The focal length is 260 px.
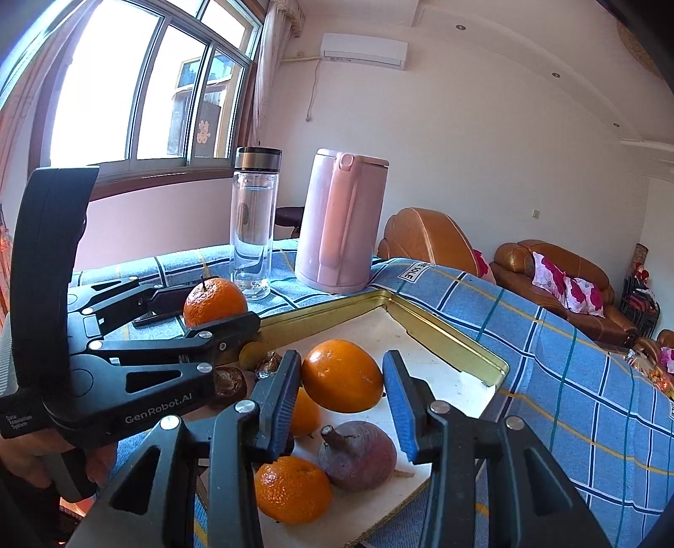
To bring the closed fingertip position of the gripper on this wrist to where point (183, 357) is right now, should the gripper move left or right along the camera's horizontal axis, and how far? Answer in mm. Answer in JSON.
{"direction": "left", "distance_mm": 77}

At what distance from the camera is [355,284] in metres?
0.441

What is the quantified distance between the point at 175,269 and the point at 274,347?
238 millimetres

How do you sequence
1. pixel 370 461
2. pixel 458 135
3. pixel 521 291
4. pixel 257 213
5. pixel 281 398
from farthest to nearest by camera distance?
1. pixel 458 135
2. pixel 521 291
3. pixel 257 213
4. pixel 370 461
5. pixel 281 398

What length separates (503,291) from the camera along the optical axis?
378mm

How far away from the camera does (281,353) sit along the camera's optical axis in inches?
10.22

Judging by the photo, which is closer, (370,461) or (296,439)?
(370,461)

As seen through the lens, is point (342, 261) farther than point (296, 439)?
Yes

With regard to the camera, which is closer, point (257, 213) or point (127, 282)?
point (127, 282)

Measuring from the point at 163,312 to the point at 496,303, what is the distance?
435 millimetres

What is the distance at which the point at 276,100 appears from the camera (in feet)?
6.493

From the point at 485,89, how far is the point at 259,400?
296.8 centimetres

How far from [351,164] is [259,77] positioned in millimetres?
2130

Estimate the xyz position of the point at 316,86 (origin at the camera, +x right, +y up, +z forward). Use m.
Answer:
(-0.219, 1.937, 1.897)

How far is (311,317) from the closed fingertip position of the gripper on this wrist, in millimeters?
155

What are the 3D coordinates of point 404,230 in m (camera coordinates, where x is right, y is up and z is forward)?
(0.403, 0.373, 1.553)

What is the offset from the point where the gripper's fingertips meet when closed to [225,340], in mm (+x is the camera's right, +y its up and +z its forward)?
(-65, 9, 3)

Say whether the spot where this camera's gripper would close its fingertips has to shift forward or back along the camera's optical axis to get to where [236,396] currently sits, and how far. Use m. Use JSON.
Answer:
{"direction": "forward", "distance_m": 0.051}

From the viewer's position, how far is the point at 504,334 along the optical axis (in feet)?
1.046

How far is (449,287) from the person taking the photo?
0.401 metres

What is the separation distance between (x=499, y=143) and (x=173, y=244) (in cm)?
290.6

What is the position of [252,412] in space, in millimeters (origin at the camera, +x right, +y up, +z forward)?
(-28, -39, 73)

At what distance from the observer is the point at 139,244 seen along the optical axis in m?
1.040

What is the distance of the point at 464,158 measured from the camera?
6.709 feet

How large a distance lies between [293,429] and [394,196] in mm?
2421

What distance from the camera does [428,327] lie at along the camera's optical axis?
1.003ft

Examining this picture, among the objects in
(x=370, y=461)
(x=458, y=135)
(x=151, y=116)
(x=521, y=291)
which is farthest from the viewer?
(x=458, y=135)
